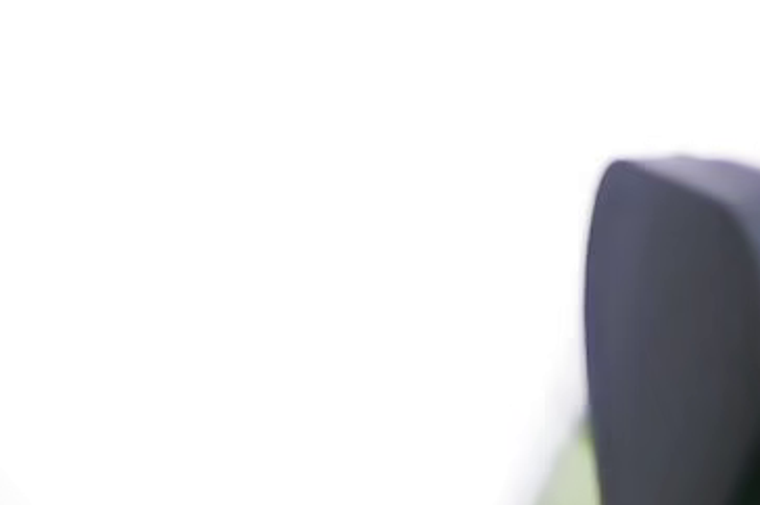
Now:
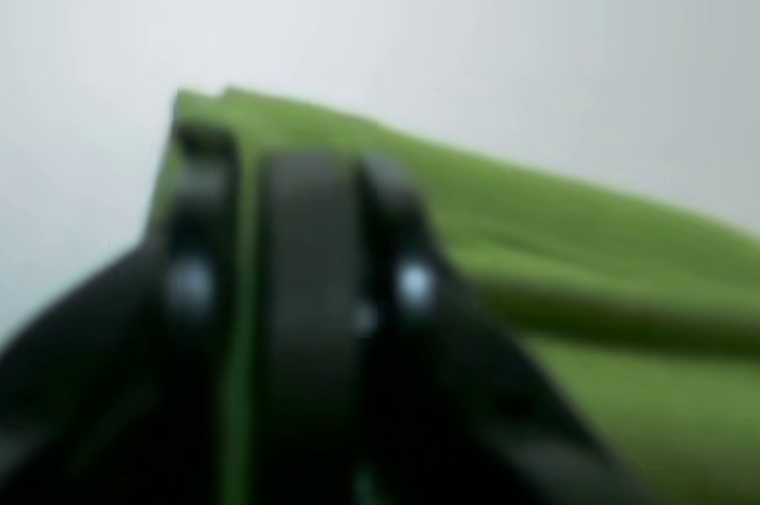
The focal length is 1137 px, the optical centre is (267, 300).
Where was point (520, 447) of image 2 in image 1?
on the gripper
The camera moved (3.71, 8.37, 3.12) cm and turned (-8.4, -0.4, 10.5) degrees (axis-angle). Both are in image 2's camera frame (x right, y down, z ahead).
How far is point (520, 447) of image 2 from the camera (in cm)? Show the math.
In image 1: it moves with the camera, so can't triangulate
Estimated depth ~ 8.3 cm
